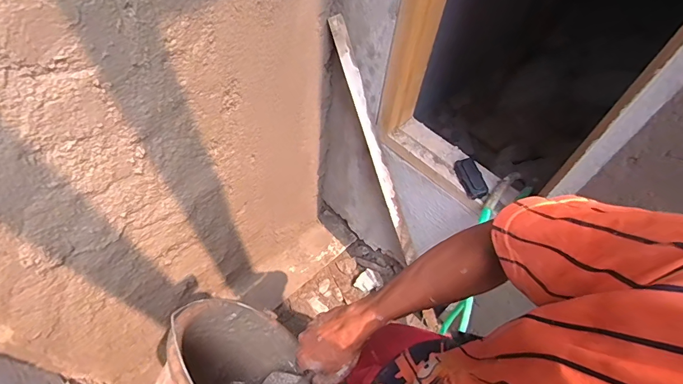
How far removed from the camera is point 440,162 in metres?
1.060

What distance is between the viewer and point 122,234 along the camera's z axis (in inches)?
34.74

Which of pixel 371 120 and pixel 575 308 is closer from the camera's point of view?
pixel 575 308

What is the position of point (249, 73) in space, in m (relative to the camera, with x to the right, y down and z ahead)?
(-0.200, -0.260, 0.860)

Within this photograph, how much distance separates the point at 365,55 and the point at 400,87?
11.9 cm

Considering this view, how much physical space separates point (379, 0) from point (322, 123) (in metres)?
0.461

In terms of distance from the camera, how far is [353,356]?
49.5cm

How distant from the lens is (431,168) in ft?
3.486

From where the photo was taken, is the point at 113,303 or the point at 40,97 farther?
the point at 113,303

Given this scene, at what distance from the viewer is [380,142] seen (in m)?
1.125

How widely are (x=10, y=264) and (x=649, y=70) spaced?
1.106 meters

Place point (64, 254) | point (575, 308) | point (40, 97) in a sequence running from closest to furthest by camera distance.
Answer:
point (575, 308) → point (40, 97) → point (64, 254)

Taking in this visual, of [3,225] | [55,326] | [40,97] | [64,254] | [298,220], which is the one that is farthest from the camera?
[298,220]

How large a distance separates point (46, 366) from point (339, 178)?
39.29 inches

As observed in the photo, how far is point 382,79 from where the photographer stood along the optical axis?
0.996 meters

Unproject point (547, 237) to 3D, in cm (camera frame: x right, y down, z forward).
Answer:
(16.3, 3.6, 31.2)

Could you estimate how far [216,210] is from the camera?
3.612ft

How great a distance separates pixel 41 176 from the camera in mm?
660

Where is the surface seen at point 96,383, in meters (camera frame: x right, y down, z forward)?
(-0.753, 0.590, 1.211)

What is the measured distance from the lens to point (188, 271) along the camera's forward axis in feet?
3.923

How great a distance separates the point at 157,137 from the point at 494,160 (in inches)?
61.43

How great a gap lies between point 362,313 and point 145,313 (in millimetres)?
937

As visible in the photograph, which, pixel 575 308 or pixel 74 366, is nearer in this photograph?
pixel 575 308
